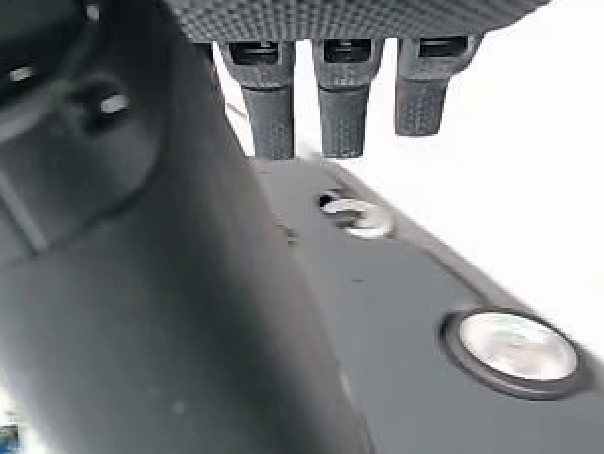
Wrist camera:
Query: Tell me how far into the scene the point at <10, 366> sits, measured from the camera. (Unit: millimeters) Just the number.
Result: 66
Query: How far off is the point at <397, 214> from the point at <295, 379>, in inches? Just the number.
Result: 41.4
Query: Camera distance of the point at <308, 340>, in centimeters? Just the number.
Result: 8.9
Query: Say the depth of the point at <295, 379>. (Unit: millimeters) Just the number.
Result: 86
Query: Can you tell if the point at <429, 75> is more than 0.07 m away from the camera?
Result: Yes.
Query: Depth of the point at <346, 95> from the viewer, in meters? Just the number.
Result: 0.153
